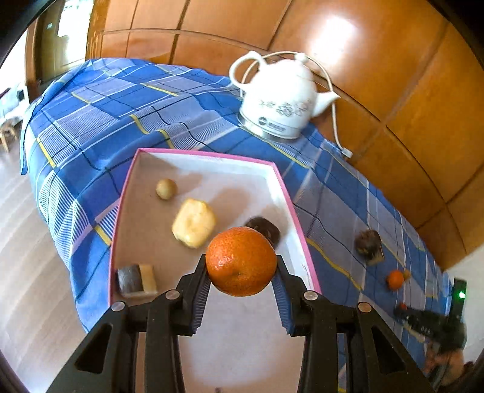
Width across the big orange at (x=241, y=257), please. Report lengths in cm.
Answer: approx. 3.8 centimetres
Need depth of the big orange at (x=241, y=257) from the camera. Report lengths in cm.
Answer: approx. 9.2 centimetres
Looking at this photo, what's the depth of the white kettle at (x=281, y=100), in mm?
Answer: approx. 292 millimetres
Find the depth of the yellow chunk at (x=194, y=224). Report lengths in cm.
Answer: approx. 16.7 centimetres
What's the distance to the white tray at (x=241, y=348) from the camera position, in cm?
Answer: approx. 13.5 centimetres
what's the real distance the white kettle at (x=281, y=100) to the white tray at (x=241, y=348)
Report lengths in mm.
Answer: approx. 371 millimetres
